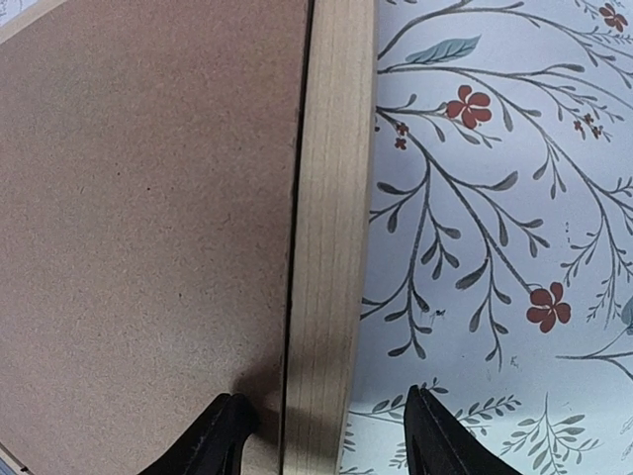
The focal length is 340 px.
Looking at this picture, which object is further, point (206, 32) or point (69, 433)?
point (69, 433)

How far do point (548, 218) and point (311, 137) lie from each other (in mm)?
84

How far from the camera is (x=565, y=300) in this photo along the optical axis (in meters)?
0.097

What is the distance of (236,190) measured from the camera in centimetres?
9.8

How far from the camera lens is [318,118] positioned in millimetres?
91

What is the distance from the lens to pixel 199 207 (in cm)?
10.1

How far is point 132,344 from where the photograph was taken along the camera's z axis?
0.111 m

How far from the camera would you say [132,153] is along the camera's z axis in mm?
104

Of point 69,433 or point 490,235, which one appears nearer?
point 490,235

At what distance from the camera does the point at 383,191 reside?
108 millimetres

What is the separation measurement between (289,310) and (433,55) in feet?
0.320

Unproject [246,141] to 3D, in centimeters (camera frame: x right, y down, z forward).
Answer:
(-2.1, -2.8, 9.6)

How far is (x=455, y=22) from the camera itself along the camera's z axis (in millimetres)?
99

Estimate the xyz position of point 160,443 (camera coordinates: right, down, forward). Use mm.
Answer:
(-66, 88, 113)

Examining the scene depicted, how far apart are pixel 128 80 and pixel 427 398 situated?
0.478ft

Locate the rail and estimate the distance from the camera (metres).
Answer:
(331, 218), 0.092 metres

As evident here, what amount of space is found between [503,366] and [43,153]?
213 mm

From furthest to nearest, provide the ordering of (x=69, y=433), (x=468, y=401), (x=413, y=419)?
(x=69, y=433) > (x=468, y=401) > (x=413, y=419)
